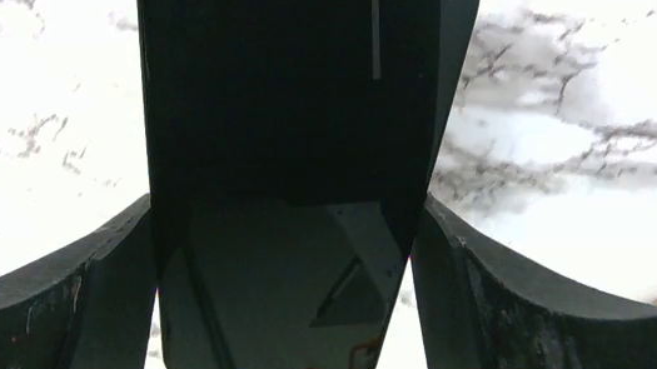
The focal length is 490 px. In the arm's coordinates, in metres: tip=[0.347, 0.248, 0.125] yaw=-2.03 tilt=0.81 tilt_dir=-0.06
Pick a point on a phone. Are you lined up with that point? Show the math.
Phone: at (304, 88)
Where the gripper would land, going straight down: (289, 205)
Error right in the image ≈ 0.018 m
Error up in the image ≈ 0.037 m
Image right, in the arm's axes = (cos(yaw), sin(yaw)) = (cos(-2.03), sin(-2.03)) = (-0.443, -0.896)
Image up, in the arm's axes = (-sin(yaw), cos(yaw)) = (0.896, -0.443)
Move = error right * image right + error up * image up = 0.018 * (-0.443, -0.896) + 0.037 * (0.896, -0.443) = (0.025, -0.033) m
Target = tip + move = (0.347, 0.248) + (0.025, -0.033) = (0.372, 0.215) m
Length of the move = sqrt(0.025^2 + (-0.033)^2) = 0.041 m
Lined up (within 0.02 m)? 0.041 >= 0.02, so no
